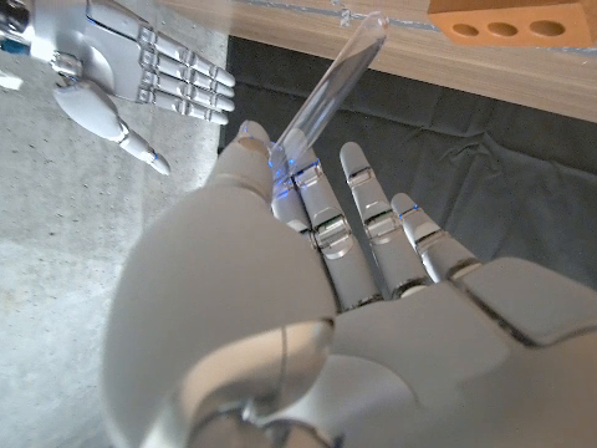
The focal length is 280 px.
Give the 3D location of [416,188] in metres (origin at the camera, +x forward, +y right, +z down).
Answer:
(0.594, 0.265, -0.073)

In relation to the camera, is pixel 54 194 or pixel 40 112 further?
pixel 54 194

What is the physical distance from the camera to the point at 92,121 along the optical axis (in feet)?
1.083

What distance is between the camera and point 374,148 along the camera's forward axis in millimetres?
645

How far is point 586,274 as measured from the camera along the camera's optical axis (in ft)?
1.405

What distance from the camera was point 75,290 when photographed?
0.880 metres

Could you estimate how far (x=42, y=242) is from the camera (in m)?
0.773

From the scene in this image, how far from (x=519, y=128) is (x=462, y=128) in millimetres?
95

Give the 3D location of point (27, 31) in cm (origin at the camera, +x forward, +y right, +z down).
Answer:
(28.2, -24.0, -15.8)

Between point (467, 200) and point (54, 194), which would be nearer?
point (467, 200)

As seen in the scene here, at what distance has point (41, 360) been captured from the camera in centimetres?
87.4

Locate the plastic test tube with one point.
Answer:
(333, 79)

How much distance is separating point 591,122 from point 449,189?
0.764 feet

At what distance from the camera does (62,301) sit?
0.863m

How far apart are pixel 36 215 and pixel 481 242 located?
40.24 inches

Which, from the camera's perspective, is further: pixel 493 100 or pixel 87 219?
pixel 87 219

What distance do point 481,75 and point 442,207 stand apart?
243mm

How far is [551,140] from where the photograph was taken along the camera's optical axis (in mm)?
437
